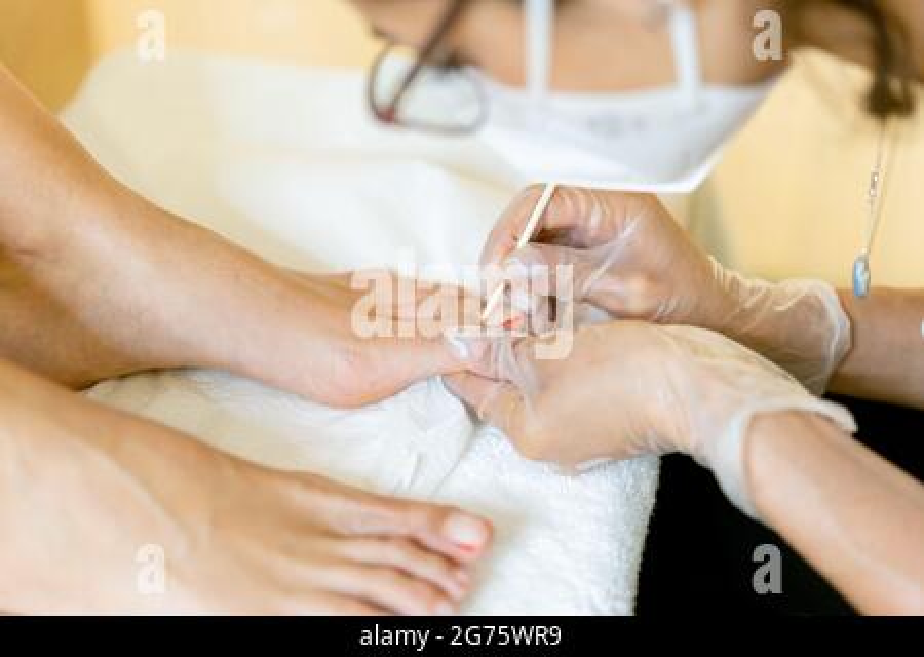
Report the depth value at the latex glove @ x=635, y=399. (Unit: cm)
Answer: 87.9 centimeters
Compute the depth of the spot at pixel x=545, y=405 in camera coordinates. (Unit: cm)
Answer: 91.2 centimeters
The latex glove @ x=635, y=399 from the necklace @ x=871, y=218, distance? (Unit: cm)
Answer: 23.0 centimeters
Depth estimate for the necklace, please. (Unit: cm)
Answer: 102.8 centimeters
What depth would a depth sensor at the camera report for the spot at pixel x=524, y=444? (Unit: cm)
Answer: 91.8 centimeters
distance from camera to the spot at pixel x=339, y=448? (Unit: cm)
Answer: 93.0 centimeters
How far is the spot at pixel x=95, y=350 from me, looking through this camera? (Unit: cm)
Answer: 96.0 centimeters
